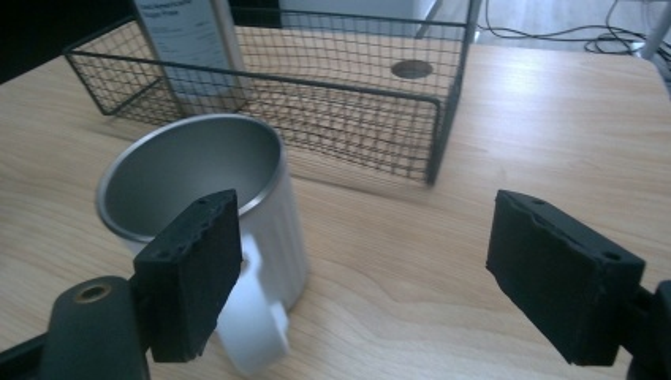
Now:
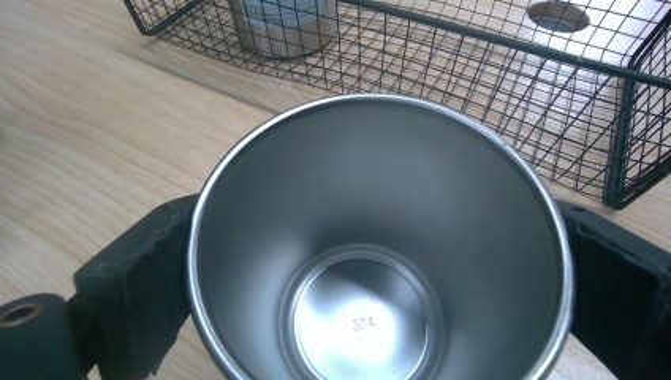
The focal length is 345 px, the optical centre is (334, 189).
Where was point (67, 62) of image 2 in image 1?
[44, 141]
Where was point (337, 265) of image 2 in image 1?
hidden
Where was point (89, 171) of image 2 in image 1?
[58, 212]
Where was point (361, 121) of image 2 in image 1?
[210, 130]
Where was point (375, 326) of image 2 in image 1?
hidden
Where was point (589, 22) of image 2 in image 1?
[432, 71]
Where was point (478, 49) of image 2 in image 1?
[353, 97]
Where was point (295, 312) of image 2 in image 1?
hidden
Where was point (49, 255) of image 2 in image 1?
[24, 270]
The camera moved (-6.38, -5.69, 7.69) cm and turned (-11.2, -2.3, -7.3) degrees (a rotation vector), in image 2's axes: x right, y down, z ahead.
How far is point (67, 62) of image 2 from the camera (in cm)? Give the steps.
Same point in image 1: (44, 141)
Lens distortion: small
Corrected for the turn = (44, 141) rotated by (11.2, 2.3, 7.3) degrees = (64, 35)
Shift in y = 35 - 62 = -27 px
Pixels from centre = 35 - 189 = -154 px
Depth = (focal length * move down - pixels from centre * move ahead) / shift = (345 * (-5.69) - (-154) * 7.69) / (-27) = (-1963.05 - (-1184.26)) / (-27) = -778.79 / (-27) = 28.8 cm
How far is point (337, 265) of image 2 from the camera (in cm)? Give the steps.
Same point in image 1: hidden, so can't triangulate
Depth by eye ≈ 11.9 cm
